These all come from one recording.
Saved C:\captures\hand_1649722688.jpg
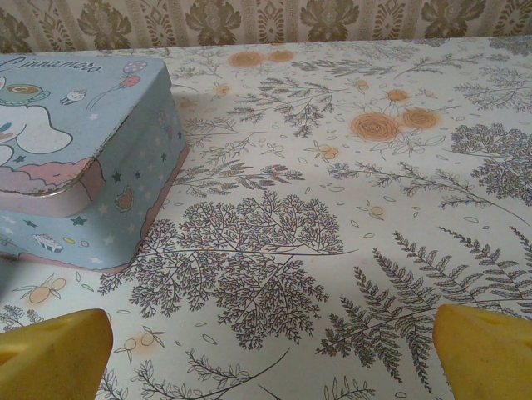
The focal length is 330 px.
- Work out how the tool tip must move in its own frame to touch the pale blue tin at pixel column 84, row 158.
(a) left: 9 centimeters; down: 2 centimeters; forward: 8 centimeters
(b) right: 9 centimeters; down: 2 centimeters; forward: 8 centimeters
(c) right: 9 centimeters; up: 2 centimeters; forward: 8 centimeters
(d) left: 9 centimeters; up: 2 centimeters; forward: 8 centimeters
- (d) left: 9 centimeters; up: 2 centimeters; forward: 8 centimeters
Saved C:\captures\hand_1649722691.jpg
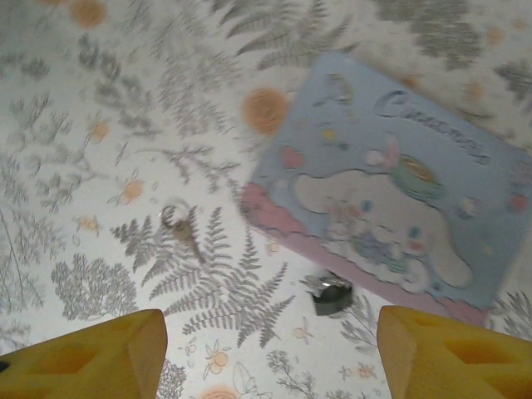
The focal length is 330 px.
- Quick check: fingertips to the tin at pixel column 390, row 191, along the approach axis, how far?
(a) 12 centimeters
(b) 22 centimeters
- (a) 12 centimeters
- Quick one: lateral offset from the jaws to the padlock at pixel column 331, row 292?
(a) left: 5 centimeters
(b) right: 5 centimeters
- (b) right: 5 centimeters
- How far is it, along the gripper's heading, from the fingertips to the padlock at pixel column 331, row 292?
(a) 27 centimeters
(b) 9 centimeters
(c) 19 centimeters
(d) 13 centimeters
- (d) 13 centimeters
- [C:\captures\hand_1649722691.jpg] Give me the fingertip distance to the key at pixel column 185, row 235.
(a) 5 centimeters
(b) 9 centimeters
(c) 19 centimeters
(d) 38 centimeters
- (c) 19 centimeters
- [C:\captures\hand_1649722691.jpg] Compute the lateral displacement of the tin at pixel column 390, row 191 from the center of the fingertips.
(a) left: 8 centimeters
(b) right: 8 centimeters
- (b) right: 8 centimeters
